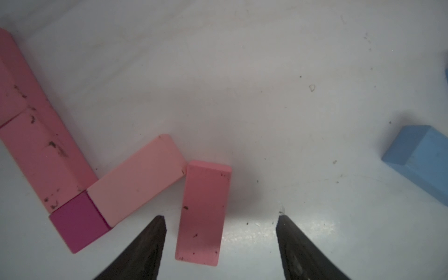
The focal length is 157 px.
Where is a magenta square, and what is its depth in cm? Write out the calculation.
Location: (80, 220)
Opposite edges: (66, 202), (92, 241)
Apparent size = √((92 - 66)² + (241 - 202)²) = 47 px
Actual size ≈ 2.9 cm
Distance = focal length × actual size / apparent size = 157 × 2.9 / 47 = 9.7 cm
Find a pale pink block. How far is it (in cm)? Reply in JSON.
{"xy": [138, 179], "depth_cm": 10.1}
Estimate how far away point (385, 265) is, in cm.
11.5
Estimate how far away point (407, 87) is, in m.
0.108
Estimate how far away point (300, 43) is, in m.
0.108
